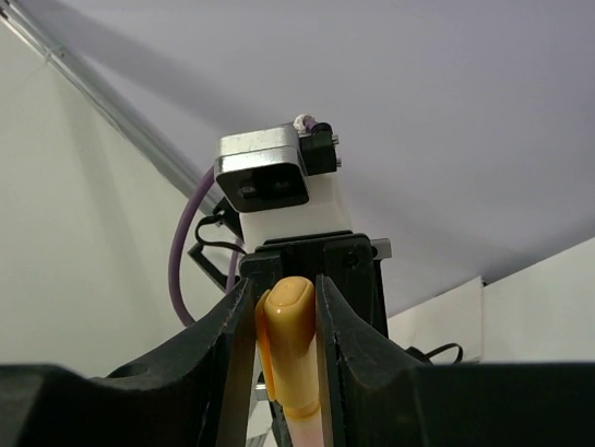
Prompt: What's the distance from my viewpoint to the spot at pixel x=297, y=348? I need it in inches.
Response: 5.2 in

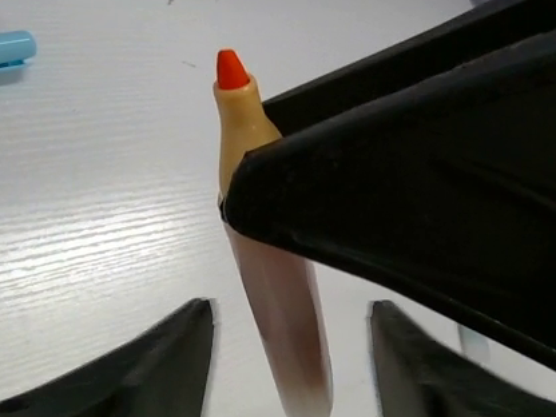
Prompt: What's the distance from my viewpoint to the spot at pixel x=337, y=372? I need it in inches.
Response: 13.4 in

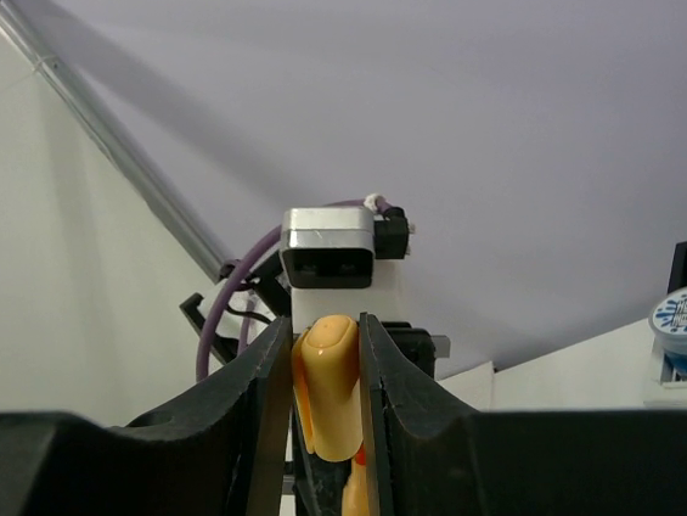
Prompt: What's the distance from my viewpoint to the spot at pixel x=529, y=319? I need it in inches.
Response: 28.2 in

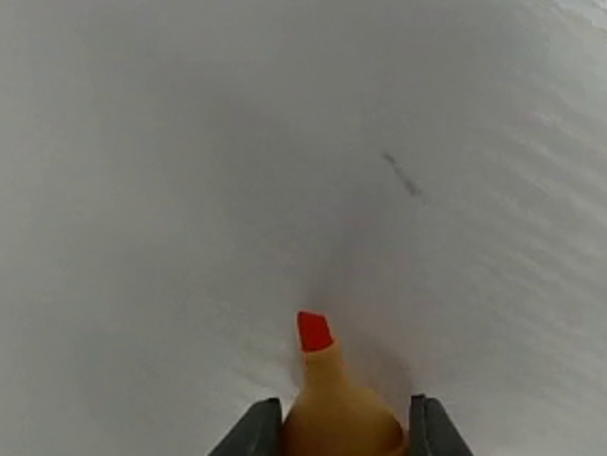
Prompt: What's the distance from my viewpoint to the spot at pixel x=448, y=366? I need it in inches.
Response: 6.1 in

